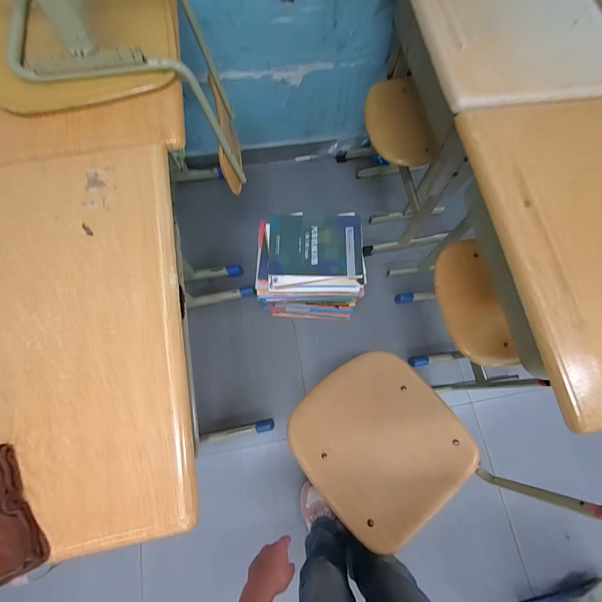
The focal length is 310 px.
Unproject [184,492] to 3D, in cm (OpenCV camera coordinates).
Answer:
(-14.5, 23.9, 38.8)

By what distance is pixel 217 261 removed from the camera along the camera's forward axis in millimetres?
1270

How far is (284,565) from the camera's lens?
0.463 meters

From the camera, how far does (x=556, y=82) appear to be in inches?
24.65

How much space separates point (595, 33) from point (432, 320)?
2.788 ft

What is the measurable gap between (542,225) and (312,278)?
0.511m

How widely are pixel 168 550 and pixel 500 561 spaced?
109.9 centimetres

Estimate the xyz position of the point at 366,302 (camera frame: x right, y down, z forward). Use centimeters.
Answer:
(26.2, 0.8, 124.9)

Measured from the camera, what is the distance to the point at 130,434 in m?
0.402

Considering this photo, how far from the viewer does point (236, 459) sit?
108.1 centimetres

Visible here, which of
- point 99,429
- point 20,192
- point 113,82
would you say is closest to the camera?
point 99,429

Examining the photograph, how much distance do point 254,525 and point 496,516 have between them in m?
0.822

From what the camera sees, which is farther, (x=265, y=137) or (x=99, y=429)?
(x=265, y=137)

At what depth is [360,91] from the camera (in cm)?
117.2

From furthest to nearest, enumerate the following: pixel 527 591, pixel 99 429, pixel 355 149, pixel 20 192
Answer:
pixel 355 149 → pixel 527 591 → pixel 20 192 → pixel 99 429

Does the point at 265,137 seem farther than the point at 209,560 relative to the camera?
Yes

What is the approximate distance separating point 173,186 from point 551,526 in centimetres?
179.1

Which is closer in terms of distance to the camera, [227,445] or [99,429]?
[99,429]

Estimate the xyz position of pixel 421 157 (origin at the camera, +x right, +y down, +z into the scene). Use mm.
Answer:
(390, -462, 1004)

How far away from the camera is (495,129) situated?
583mm

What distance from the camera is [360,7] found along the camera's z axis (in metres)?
0.917

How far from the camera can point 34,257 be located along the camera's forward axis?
0.470 metres

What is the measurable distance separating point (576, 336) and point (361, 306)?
800 mm
